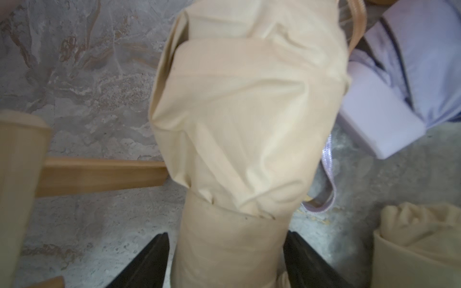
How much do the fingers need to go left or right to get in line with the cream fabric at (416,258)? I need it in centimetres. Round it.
9 cm right.
